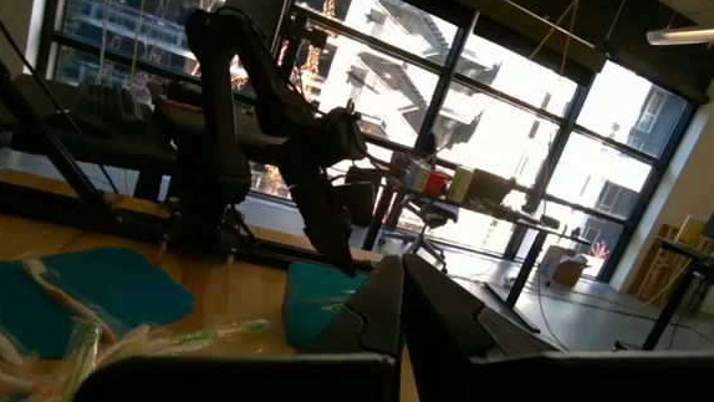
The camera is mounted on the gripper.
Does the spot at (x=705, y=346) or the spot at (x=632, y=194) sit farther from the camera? spot at (x=632, y=194)
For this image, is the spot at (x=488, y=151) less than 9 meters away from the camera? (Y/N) Y
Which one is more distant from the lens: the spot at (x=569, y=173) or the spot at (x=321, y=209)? spot at (x=569, y=173)
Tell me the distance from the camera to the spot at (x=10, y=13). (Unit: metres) 2.76
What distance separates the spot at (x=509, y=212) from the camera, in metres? 2.60
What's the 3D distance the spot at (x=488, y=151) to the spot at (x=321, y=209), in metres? 3.71
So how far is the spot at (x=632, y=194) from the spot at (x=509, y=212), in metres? 2.94
